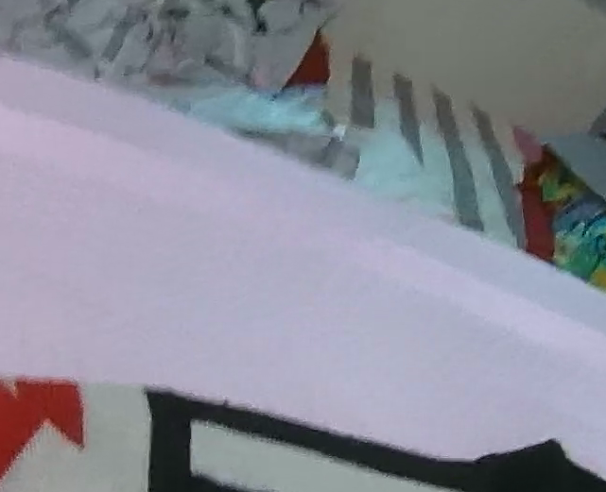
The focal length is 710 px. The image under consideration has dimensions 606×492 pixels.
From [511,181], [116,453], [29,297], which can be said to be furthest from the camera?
[511,181]

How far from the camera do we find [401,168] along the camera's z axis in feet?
3.934

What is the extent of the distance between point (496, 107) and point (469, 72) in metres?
0.115

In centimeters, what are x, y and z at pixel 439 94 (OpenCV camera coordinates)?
(31.2, -37.0, 165.0)

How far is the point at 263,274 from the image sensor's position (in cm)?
30.5

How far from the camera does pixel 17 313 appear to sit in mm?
237

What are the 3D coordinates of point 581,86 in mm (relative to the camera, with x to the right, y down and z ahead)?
(685, -437, 1684)

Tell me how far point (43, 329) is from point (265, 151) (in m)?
0.195

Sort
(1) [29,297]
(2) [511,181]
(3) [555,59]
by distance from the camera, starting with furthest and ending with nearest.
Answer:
(3) [555,59], (2) [511,181], (1) [29,297]

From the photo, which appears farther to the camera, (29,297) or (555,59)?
(555,59)

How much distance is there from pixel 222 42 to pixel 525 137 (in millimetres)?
820

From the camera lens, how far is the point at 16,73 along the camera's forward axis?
1.251 ft

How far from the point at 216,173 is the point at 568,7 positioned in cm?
152.2

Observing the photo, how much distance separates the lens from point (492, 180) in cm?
133.5

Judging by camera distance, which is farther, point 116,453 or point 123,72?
point 123,72

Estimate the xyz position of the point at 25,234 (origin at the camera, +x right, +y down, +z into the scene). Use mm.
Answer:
(-111, -9, 272)

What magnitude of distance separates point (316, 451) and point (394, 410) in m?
0.047

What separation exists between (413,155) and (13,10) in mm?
726

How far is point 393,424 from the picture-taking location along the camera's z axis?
25.6cm

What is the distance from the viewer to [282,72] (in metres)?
1.225

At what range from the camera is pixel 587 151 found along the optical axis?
4.077 ft

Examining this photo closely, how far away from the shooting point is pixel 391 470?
23.3 cm

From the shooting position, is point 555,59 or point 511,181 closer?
point 511,181
